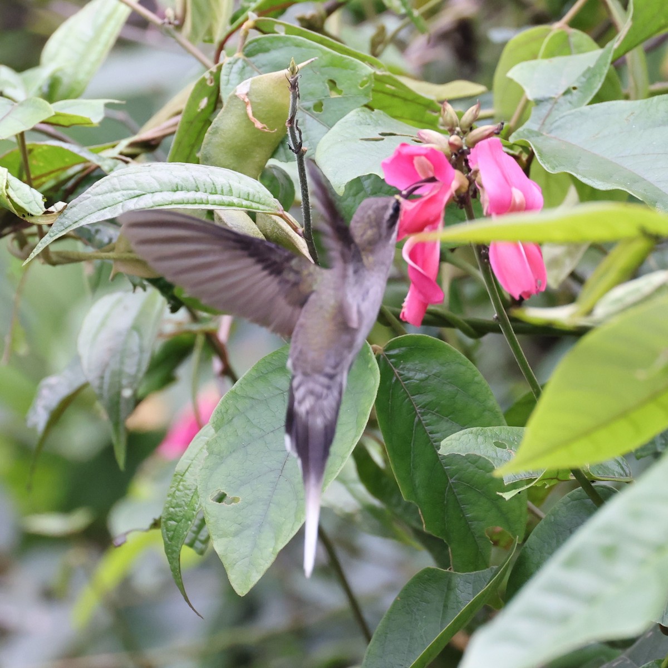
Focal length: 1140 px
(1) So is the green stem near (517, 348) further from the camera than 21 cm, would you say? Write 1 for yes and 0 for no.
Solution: 1
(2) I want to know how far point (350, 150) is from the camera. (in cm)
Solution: 41.0
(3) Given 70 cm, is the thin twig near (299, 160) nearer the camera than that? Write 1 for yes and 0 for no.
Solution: 1
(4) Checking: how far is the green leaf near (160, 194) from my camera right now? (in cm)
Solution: 38.4
